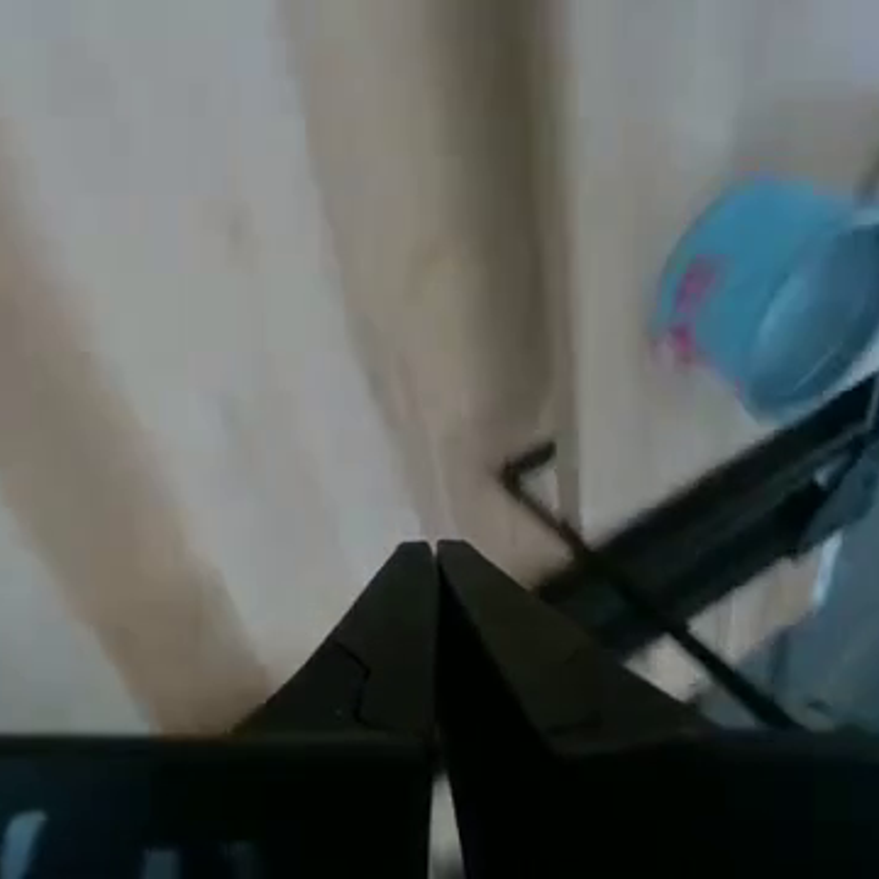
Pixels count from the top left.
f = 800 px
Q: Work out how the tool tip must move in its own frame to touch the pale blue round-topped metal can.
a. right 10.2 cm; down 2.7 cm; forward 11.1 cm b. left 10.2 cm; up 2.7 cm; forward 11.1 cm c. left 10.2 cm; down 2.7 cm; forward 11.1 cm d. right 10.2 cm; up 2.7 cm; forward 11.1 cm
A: d.
